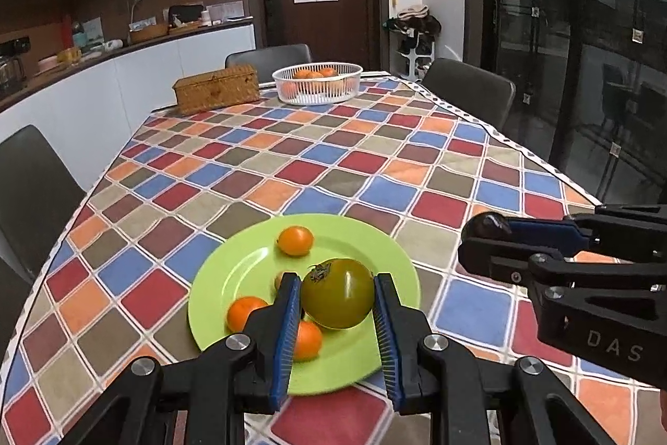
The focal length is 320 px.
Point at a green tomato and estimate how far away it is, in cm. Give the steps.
Pixel: (338, 290)
Edge pixels: (337, 258), (337, 328)
Span in the image = 328 - 258 = 70 px
True span ~ 2.5 cm
Depth = focal length * true span / span in the image = 320 * 2.5 / 70 = 11.4 cm
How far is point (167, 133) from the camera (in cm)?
73.4
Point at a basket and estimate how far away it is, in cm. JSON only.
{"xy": [341, 87], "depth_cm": 83.5}
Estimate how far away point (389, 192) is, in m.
0.45
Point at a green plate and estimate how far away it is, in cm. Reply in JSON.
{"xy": [245, 264], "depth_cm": 32.8}
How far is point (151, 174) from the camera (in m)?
0.55
